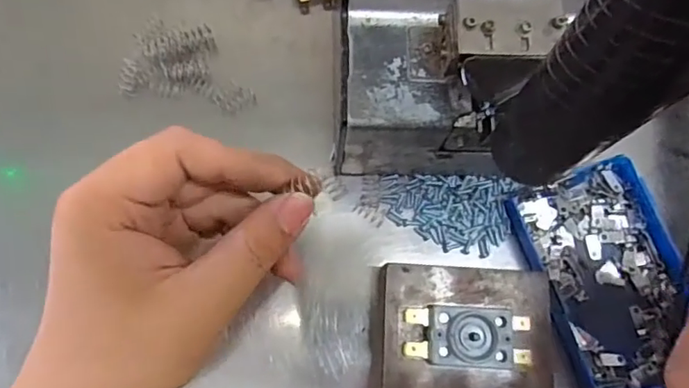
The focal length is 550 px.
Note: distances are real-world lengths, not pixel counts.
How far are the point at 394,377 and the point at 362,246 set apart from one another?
0.068 metres

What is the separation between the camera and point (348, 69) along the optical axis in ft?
0.772

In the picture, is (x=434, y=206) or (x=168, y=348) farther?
(x=434, y=206)

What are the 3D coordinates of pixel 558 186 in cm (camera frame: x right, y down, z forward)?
(11.6, -0.4, 30.1)

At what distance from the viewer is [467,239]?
298 mm

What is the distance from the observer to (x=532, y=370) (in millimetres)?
261

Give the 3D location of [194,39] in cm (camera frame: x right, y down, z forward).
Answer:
(-8.6, -8.9, 31.1)

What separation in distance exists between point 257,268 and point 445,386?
0.112m

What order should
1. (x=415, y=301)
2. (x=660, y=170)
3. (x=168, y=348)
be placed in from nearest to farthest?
1. (x=168, y=348)
2. (x=415, y=301)
3. (x=660, y=170)

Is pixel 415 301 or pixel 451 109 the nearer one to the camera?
pixel 451 109

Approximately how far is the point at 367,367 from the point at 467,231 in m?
0.088

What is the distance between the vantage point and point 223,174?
204 millimetres

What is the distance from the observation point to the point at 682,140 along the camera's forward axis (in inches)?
12.76

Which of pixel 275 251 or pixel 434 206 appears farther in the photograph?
pixel 434 206

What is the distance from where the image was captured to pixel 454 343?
0.250 m

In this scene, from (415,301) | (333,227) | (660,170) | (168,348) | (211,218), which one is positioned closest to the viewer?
(168,348)

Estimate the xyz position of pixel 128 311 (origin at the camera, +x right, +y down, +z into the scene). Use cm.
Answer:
(-7.6, 4.1, 19.4)

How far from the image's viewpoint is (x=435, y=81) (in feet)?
0.768

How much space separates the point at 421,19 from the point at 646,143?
0.610 feet

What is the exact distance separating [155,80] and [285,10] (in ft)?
0.298

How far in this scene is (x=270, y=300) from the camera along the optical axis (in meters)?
0.285

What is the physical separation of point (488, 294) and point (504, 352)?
0.028m

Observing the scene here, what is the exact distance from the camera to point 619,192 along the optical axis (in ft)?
0.983
